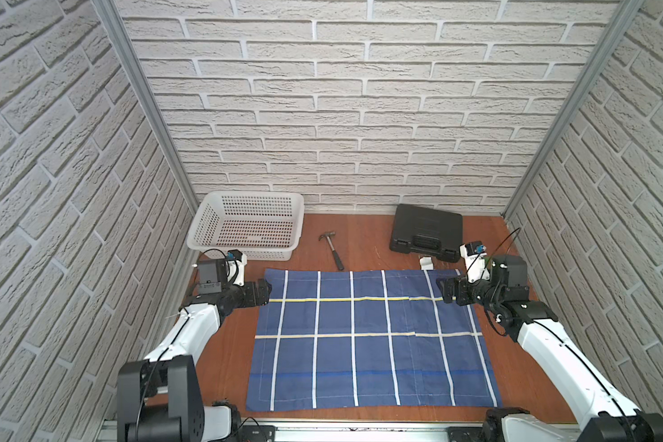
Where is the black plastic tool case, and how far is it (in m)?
(419, 231), 1.122 m
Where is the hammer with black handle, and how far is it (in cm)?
(328, 235), 115.0 cm
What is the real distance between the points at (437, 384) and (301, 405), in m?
0.35
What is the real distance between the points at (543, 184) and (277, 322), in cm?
96.1
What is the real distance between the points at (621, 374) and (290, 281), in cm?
88.8
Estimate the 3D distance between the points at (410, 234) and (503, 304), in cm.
49.6
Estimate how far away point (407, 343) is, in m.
0.90
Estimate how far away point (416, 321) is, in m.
0.94
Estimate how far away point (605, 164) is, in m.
0.81
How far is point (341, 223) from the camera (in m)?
1.21
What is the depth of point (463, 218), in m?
1.16
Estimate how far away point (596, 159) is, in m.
0.85
